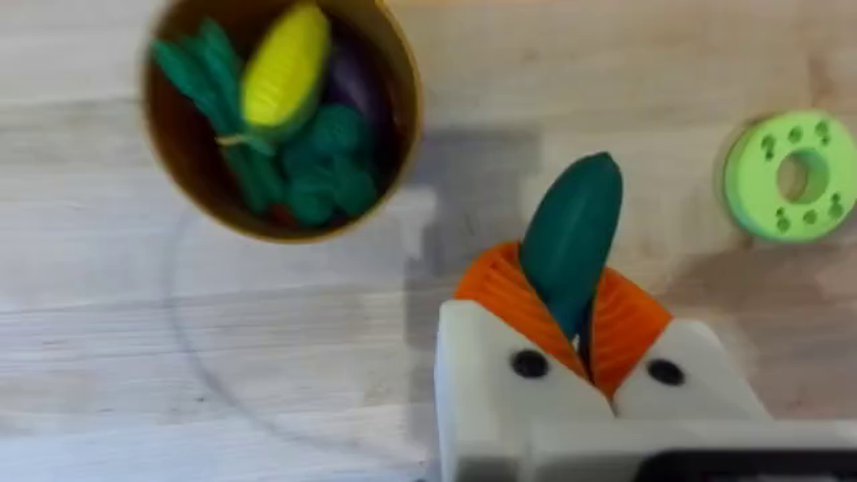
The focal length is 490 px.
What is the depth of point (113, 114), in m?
0.331
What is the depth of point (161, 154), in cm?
24.0
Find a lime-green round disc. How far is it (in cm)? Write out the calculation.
Position in the image: (805, 135)
Edge pixels: (790, 113), (790, 241)
Size in the image = 241 - 113 = 128 px
Actual size ~ 8.8 cm
Depth = focal length * actual size / size in the image = 490 * 8.8 / 128 = 33.7 cm
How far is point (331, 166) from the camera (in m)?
0.263
